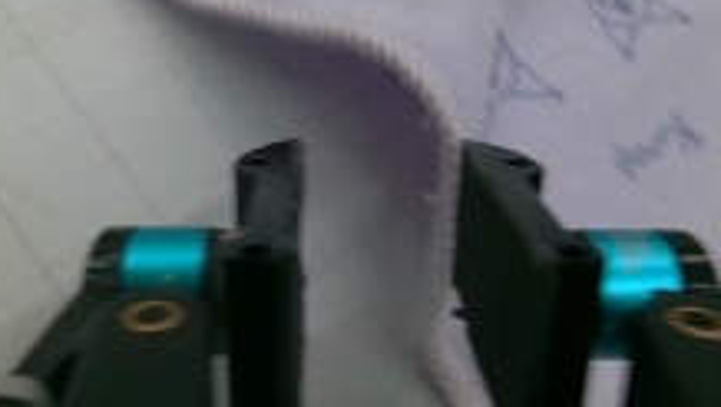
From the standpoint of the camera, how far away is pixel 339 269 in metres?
0.126

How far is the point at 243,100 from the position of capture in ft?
0.450

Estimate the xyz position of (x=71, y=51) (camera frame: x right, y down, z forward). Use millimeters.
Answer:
(-54, -29, 130)

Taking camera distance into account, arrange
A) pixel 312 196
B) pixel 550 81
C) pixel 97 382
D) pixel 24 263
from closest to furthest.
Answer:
pixel 97 382 < pixel 24 263 < pixel 312 196 < pixel 550 81

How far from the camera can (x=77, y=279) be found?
110 millimetres

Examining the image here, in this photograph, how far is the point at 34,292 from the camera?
0.349ft

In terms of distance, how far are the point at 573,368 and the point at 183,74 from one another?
0.303ft

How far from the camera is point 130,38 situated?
0.447 ft

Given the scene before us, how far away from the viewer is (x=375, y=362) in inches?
4.69

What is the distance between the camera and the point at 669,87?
168 millimetres

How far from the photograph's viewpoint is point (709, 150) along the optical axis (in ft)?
0.528

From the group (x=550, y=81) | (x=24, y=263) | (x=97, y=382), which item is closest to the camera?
(x=97, y=382)

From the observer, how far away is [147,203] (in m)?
0.120

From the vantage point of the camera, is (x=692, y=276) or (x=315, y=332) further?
(x=315, y=332)

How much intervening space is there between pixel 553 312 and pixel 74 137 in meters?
0.087

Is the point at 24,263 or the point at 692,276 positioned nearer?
the point at 692,276

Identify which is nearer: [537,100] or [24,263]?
[24,263]

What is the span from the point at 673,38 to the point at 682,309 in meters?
0.123

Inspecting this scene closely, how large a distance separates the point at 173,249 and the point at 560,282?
41mm

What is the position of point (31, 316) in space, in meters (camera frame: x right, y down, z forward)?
(-0.049, 0.017, 0.105)

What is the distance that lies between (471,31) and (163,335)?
0.094 meters

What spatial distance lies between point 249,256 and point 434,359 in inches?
2.31

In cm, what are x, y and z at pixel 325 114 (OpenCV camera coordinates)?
(-0.7, -1.7, 13.4)
